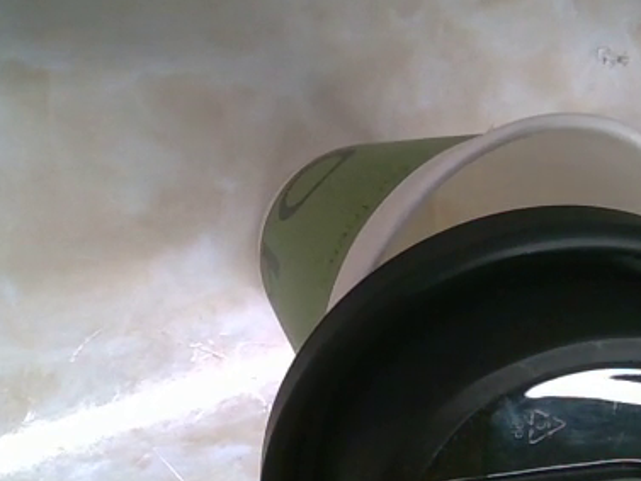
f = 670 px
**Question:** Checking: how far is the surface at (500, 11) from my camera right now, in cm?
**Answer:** 22.6 cm

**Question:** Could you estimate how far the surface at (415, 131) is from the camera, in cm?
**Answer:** 22.5 cm

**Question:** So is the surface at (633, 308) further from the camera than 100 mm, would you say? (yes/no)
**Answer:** No

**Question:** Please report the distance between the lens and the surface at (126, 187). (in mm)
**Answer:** 199 mm

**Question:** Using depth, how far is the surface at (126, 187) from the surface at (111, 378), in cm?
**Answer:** 5.9 cm

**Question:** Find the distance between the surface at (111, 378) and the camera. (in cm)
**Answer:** 20.8 cm

